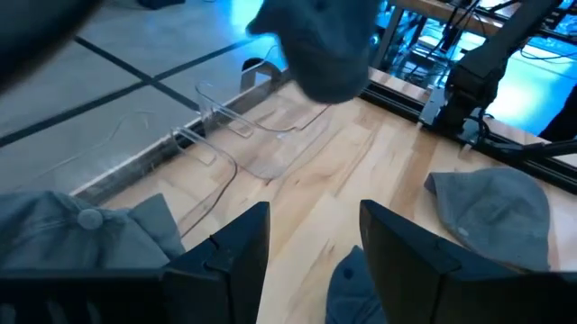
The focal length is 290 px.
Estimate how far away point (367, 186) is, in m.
0.491
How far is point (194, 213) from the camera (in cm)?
39.4
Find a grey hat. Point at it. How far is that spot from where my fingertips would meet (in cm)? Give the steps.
Where the fingertips would meet: pixel (317, 216), depth ≈ 11.0 cm
Grey hat: pixel (491, 199), depth ≈ 45.7 cm
Forward = object depth − fingertip depth = 45.7 − 11.0 = 34.7 cm
Right of the fingertips ≈ 30.8 cm
Down from the fingertips ≈ 3.4 cm
Distance = √(forward² + right² + down²) = √(34.7² + 30.8² + 3.4²) = 46.5 cm
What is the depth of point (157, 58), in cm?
239.2
